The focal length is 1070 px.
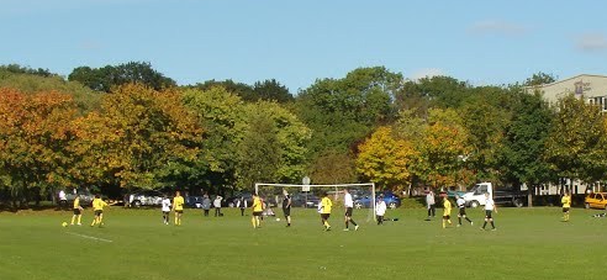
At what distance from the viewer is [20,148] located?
76.8 m

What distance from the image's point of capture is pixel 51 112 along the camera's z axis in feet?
262

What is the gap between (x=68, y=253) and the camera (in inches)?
1205

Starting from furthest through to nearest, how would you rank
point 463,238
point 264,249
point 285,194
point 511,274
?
point 285,194 → point 463,238 → point 264,249 → point 511,274

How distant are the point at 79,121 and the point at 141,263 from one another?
55.9 meters

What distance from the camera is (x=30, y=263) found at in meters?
26.8

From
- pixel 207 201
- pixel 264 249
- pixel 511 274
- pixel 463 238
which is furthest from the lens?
pixel 207 201

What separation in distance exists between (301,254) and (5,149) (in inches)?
2033

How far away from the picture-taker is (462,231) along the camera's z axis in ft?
147

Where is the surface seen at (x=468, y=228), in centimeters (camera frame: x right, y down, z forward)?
(739, 400, 4755)

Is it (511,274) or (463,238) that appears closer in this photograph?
(511,274)

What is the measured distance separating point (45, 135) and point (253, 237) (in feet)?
135

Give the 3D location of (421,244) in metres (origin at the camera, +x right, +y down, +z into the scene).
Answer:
(3.79, 3.38, 34.26)

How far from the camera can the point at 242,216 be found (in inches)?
2741

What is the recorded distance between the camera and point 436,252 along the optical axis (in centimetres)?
3032

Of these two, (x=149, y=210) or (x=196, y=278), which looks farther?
(x=149, y=210)

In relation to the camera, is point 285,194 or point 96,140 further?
point 96,140

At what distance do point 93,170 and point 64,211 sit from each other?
3637 mm

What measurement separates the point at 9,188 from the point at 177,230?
1395 inches

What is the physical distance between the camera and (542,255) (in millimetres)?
27841

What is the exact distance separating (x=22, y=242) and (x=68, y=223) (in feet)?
65.5

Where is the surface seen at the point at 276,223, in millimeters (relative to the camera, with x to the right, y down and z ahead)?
(-1345, 4343, 55719)

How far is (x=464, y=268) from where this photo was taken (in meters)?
24.4
